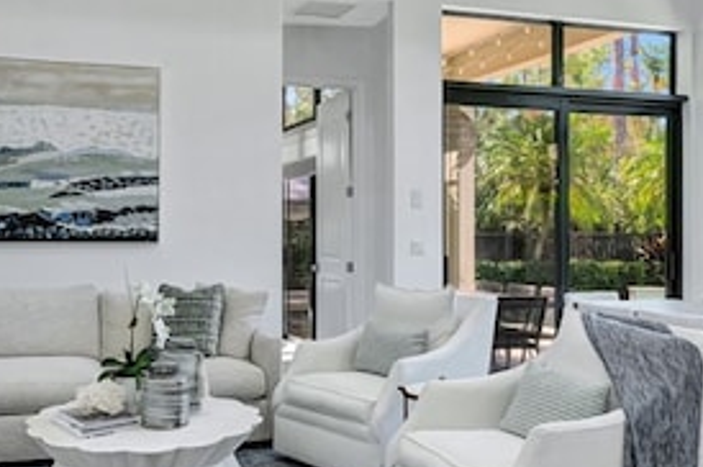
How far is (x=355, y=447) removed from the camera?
12.8 ft

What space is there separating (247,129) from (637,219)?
11.1 feet

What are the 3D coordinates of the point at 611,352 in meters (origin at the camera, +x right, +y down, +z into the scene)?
(0.89, 0.41, 2.95)

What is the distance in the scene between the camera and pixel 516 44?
21.1 ft

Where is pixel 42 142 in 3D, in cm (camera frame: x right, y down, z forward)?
(-189, -56, 484)

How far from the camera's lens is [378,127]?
631 cm

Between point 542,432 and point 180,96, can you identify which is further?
point 180,96

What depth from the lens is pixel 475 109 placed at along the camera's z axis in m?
6.31

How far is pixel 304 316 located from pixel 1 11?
449 cm

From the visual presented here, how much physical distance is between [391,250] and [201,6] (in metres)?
2.10

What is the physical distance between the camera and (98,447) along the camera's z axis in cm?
287

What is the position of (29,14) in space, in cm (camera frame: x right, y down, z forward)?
(-198, -134, 485)

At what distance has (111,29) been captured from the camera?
5040 mm

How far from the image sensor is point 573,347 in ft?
10.4

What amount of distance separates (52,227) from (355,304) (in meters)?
2.47

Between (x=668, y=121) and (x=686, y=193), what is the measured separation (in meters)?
0.60

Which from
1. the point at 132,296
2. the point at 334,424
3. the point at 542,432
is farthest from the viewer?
the point at 132,296

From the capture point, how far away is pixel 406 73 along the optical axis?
5.85 metres

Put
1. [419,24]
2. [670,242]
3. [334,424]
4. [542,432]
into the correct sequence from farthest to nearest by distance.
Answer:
1. [670,242]
2. [419,24]
3. [334,424]
4. [542,432]

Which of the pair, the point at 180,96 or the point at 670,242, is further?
the point at 670,242

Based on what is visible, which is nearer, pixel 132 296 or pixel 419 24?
pixel 132 296

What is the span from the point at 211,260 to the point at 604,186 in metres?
3.30

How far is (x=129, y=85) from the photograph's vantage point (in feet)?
16.5
